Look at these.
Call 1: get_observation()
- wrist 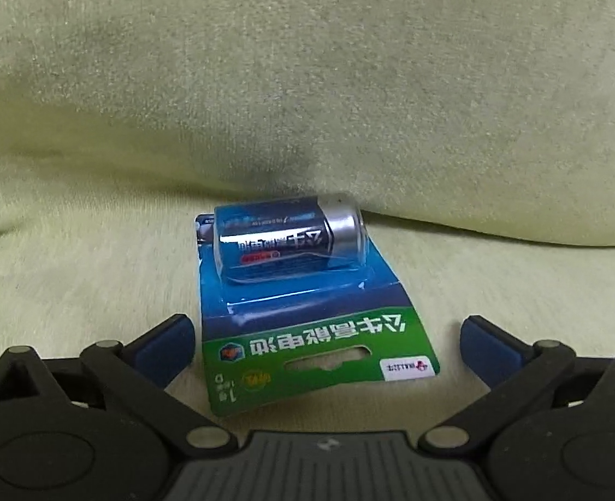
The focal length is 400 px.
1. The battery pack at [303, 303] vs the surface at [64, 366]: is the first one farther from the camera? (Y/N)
Y
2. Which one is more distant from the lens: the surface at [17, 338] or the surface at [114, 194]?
The surface at [114, 194]
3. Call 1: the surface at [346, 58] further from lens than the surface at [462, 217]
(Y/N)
N
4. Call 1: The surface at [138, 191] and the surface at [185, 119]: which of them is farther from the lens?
The surface at [138, 191]
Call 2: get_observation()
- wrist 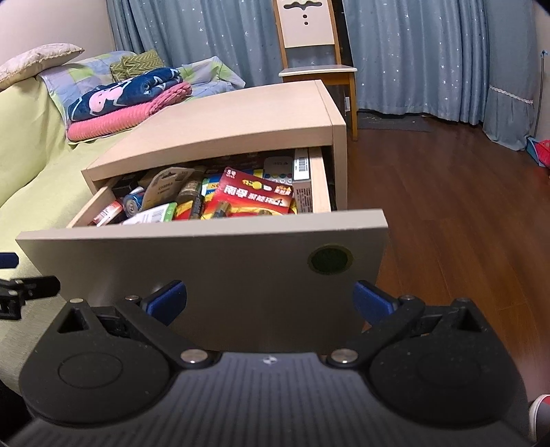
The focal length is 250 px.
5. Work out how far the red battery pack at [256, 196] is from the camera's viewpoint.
262 mm
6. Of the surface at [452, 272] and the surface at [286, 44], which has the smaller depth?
The surface at [452, 272]
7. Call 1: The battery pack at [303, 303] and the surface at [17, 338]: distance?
107 mm
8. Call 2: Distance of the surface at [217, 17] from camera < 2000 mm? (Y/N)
Y
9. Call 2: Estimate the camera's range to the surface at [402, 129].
1364 mm
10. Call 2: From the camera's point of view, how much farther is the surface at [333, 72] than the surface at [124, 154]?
767 mm
